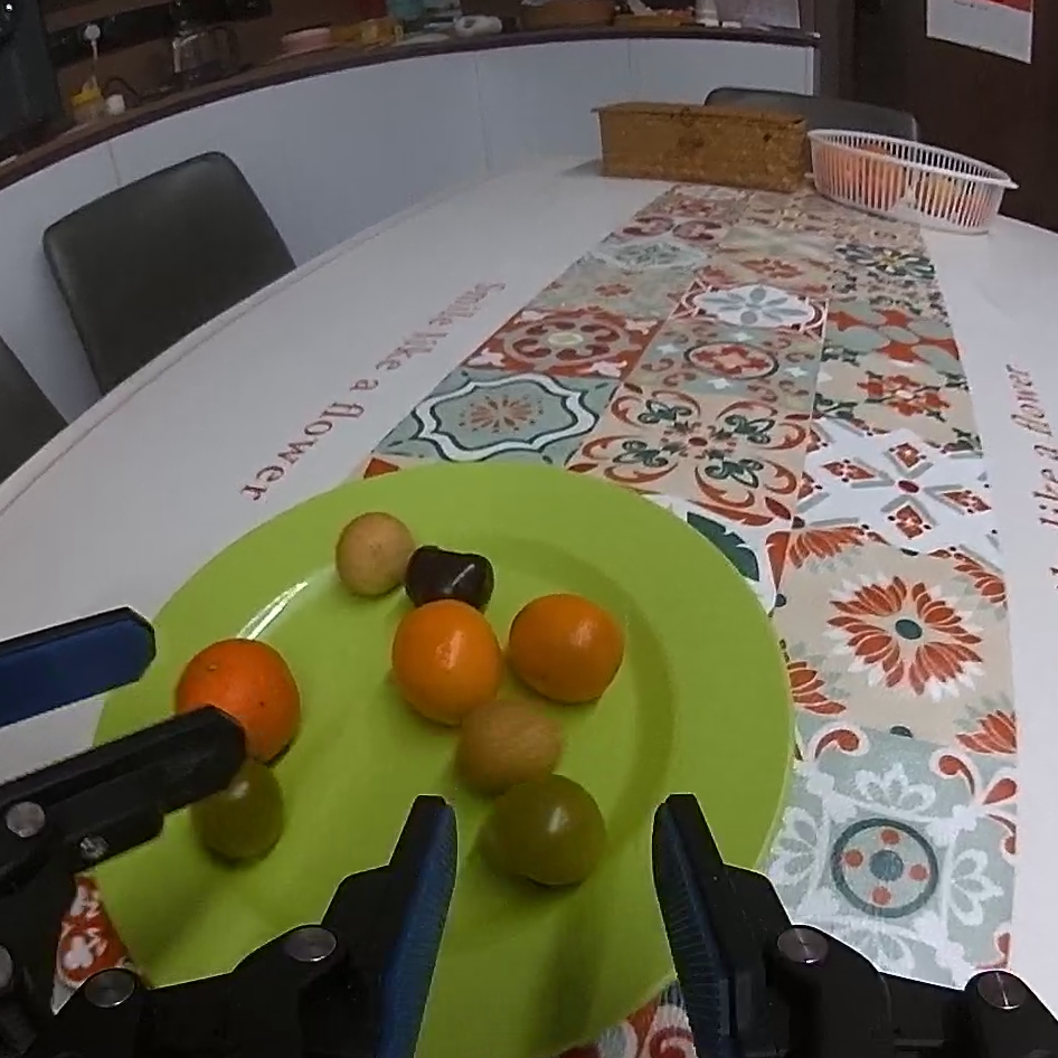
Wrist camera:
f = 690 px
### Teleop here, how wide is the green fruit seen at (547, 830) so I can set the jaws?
About 28 mm.

